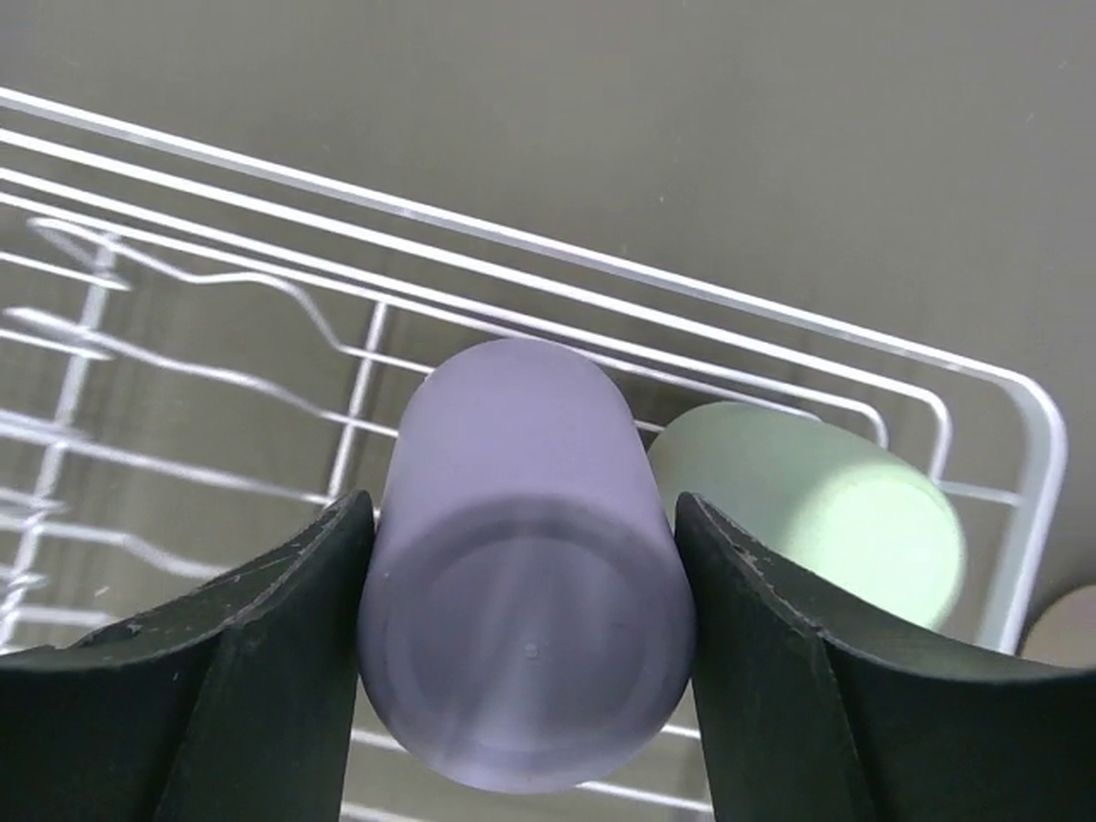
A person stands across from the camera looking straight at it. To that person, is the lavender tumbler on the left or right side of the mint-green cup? Right.
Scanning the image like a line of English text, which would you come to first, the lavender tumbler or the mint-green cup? The lavender tumbler.
